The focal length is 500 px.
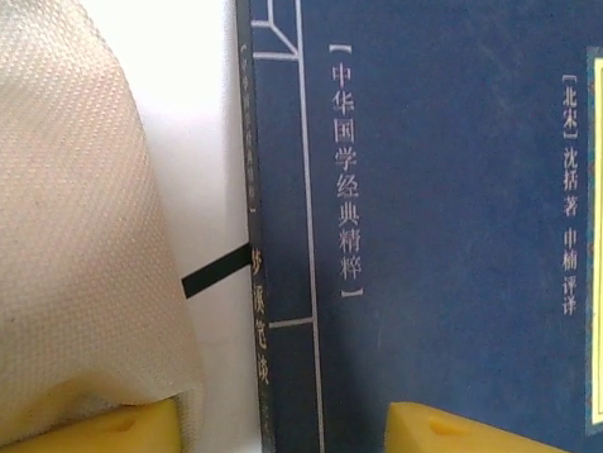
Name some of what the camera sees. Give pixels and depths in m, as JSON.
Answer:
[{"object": "student bag", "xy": [1, 253], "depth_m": 0.066}]

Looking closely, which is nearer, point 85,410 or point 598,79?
point 85,410

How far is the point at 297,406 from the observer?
97 mm

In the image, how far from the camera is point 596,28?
0.408 ft

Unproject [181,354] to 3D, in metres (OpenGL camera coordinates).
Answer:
(-0.020, -0.022, -0.084)

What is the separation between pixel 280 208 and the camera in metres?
0.09

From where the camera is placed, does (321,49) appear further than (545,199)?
No

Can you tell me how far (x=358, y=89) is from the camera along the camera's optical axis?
9.9 centimetres

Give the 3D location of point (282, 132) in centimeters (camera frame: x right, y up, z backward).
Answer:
(-0.4, 1.7, -9.3)

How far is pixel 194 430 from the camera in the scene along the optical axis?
92mm

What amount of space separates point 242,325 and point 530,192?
7.2 cm

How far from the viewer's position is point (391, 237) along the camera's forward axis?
0.10 meters

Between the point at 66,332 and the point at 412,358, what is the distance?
70 mm

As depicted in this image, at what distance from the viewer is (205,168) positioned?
3.75 inches

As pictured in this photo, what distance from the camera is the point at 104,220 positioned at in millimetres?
74

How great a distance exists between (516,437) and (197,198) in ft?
0.22

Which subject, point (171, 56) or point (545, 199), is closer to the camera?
point (171, 56)
